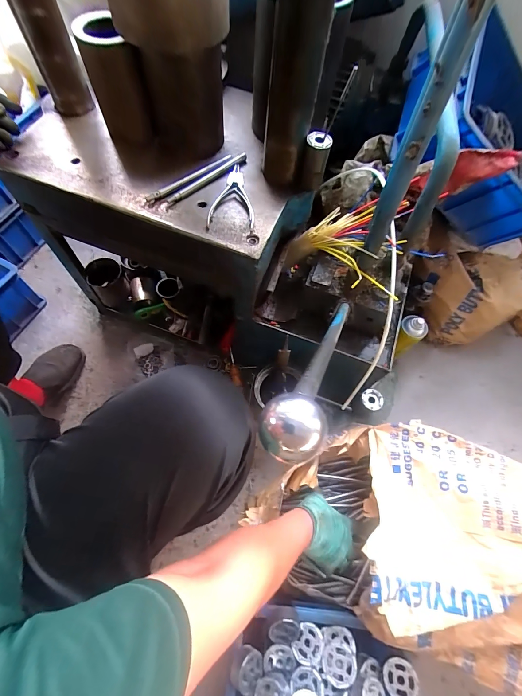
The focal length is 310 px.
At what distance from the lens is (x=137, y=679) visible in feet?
0.61

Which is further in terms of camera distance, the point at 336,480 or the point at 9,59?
the point at 9,59

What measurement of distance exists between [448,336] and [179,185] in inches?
30.73

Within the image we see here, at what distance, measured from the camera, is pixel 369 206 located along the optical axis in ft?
1.73

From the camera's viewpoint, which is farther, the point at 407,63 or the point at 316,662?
the point at 407,63

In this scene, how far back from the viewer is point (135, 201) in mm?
487

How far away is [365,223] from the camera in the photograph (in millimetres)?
526

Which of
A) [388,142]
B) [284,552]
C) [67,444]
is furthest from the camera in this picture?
[388,142]

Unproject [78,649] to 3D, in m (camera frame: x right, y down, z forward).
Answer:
(-0.104, 0.172, 0.179)

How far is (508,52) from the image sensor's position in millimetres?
617

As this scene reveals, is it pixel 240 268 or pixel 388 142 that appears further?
pixel 388 142

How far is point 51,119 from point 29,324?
0.51 meters

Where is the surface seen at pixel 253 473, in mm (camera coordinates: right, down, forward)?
(-17, 301, 750)

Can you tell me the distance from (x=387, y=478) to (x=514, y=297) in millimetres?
579

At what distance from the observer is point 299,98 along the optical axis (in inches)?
20.10

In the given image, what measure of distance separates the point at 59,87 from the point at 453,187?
2.333 ft

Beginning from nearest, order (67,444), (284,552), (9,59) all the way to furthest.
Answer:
(67,444), (284,552), (9,59)

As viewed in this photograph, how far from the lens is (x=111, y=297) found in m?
0.82

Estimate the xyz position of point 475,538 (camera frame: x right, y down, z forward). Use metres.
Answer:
(0.341, 0.304, 0.499)

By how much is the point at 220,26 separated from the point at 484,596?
34.01 inches

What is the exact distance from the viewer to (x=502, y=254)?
31.98 inches

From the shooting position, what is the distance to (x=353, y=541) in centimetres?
60.2

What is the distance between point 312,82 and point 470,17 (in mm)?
239
